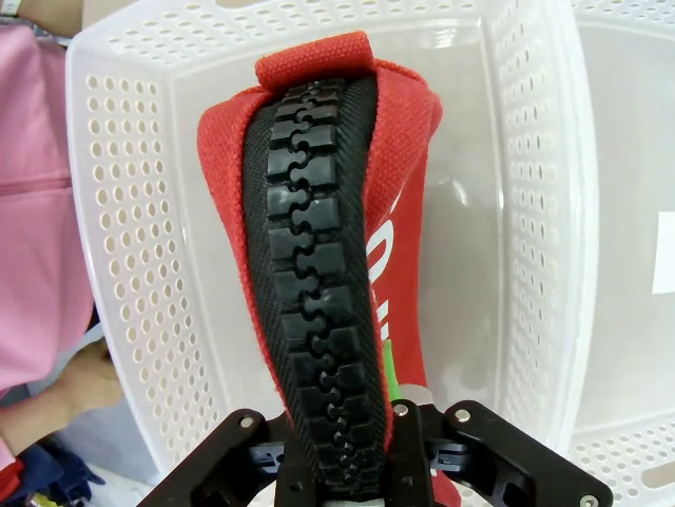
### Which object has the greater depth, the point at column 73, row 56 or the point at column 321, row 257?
point at column 73, row 56

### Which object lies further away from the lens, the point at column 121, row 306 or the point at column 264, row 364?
point at column 264, row 364

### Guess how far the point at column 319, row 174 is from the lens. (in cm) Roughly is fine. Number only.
6

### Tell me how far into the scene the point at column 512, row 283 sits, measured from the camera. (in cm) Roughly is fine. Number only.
19

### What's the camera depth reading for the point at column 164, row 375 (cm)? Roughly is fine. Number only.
20

